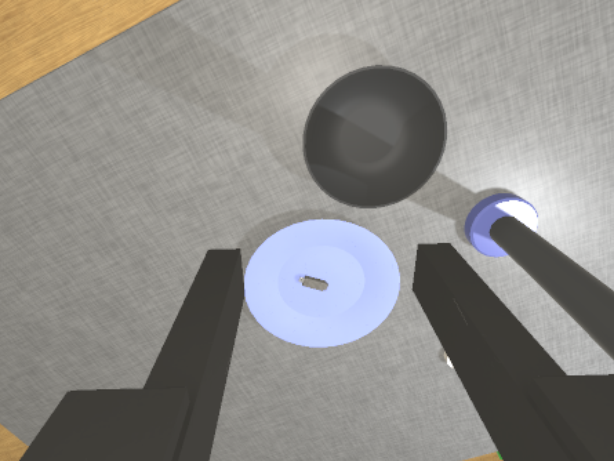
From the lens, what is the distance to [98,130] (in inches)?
15.69

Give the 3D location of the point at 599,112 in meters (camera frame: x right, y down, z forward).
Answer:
(0.355, -0.146, 0.409)

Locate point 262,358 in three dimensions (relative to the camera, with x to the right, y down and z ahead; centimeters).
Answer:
(-7.7, 21.1, 58.6)

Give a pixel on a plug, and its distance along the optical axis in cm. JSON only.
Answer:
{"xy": [313, 283], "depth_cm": 50.1}

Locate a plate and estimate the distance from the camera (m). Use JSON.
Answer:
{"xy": [333, 261], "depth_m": 0.494}

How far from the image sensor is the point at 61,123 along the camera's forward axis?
39.3 cm

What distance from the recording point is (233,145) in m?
0.413

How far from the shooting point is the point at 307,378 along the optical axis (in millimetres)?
612

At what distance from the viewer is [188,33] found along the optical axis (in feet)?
1.156

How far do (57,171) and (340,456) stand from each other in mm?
716

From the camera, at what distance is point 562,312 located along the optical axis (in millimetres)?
558

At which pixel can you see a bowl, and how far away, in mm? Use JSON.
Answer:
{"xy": [374, 137], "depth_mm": 410}

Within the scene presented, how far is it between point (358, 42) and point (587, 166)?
340mm

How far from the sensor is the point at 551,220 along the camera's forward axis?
0.478 meters

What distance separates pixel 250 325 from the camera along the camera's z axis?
0.551 metres
